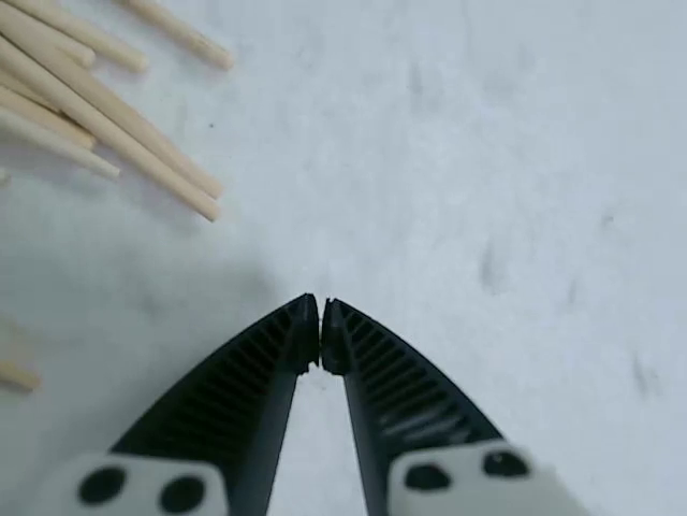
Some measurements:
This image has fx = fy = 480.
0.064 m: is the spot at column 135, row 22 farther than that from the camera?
Yes
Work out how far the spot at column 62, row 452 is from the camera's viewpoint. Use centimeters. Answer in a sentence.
Relative to the camera, the spot at column 62, row 452 sits at a depth of 14.0 cm.
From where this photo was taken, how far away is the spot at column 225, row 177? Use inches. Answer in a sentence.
The z-distance from the camera to the spot at column 225, row 177 is 6.4 in.
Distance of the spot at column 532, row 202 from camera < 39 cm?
Yes
